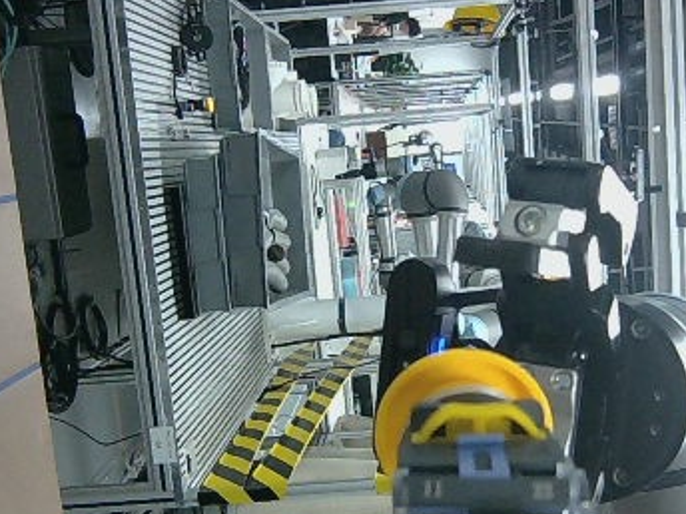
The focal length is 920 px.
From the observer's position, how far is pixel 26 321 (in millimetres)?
1255

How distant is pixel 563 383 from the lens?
0.859ft

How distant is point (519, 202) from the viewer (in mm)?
259

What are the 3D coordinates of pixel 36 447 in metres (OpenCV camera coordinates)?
(-0.403, 0.252, 1.249)

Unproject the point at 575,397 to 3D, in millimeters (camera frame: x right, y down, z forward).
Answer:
(67, 41, 262)

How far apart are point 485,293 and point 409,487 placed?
0.720ft

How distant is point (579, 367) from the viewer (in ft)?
0.878

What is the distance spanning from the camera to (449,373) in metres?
0.188

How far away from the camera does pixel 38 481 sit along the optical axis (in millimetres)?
1246

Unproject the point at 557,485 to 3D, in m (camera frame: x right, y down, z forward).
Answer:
(0.031, 0.034, 0.133)

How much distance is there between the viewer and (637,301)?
319 millimetres

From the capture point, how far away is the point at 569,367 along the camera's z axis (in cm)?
26.9

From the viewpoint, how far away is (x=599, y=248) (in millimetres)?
261
